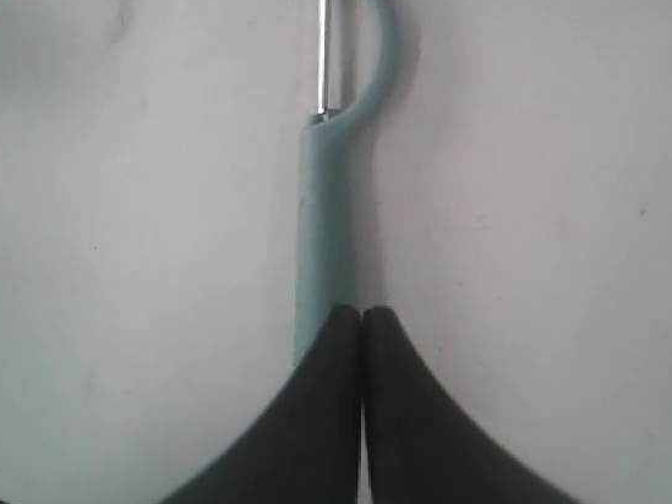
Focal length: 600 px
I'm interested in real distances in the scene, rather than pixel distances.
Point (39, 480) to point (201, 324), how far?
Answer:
10.5 cm
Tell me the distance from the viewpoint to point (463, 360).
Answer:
21.9 cm
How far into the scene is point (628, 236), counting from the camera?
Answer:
20.0 cm
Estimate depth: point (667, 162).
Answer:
19.4 cm
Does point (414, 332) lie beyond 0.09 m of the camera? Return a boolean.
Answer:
true
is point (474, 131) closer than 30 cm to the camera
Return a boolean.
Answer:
true
